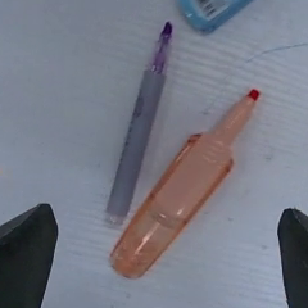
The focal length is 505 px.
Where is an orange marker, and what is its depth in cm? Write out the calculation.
Pixel: (177, 200)
Edge pixels: (117, 272), (259, 92)
Size in the image = √((259 − 117)² + (272 − 92)²) = 229 px
Physical size ≈ 11.9 cm
Distance from the camera = focal length × physical size ÷ size in the image = 505 × 11.9 ÷ 229 = 26.2 cm
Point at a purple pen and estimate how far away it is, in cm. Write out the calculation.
Pixel: (139, 125)
Edge pixels: (114, 223), (169, 22)
Size in the image = √((169 − 114)² + (223 − 22)²) = 208 px
Physical size ≈ 10.7 cm
Distance from the camera = focal length × physical size ÷ size in the image = 505 × 10.7 ÷ 208 = 26.0 cm
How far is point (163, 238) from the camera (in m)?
0.26
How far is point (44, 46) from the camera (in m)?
0.26
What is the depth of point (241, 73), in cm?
25.9
